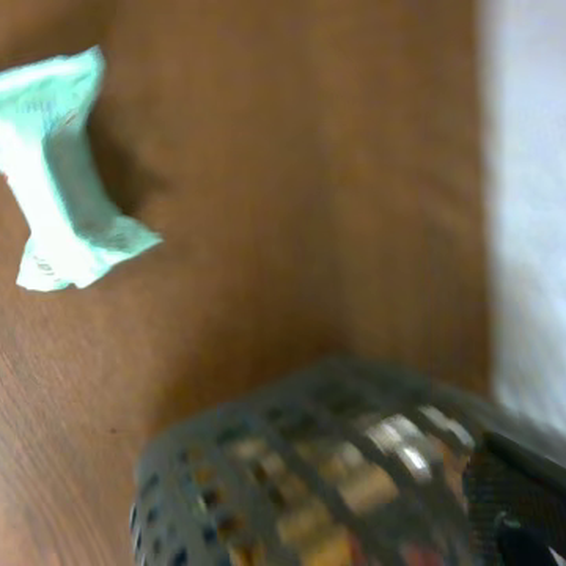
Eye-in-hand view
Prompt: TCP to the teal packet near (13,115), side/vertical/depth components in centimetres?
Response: 9.6 centimeters left; 3.8 centimeters up; 18.0 centimeters forward.

